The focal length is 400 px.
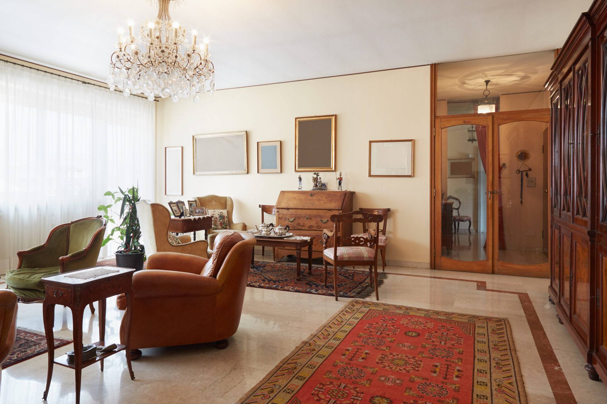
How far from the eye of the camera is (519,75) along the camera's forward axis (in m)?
5.56

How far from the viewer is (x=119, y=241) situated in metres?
6.81

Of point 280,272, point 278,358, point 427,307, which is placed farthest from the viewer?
point 280,272

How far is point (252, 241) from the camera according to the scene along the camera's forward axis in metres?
2.91

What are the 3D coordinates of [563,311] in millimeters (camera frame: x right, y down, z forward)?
(2085, 879, 3362)

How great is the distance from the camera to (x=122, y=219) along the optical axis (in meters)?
5.99

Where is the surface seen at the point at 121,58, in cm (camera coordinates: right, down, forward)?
(-161, -126, 344)

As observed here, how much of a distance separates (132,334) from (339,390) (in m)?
1.37

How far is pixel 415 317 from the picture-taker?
363 centimetres

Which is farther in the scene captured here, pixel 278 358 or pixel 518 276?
pixel 518 276

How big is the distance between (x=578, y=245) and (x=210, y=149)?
5.83 metres

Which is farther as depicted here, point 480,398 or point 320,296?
point 320,296

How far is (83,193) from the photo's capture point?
6.09m

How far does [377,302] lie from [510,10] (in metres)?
3.22

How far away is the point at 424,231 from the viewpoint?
5963 mm

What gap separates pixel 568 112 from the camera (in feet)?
10.8

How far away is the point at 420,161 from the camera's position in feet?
19.5

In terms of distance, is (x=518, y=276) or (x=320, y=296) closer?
(x=320, y=296)

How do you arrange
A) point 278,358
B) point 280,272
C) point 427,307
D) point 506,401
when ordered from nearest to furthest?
point 506,401, point 278,358, point 427,307, point 280,272

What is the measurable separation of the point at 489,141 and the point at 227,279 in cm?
445

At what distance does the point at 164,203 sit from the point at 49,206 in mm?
2265

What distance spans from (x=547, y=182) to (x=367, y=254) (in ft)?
9.71

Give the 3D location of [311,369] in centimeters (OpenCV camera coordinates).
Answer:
(4, 104, 255)
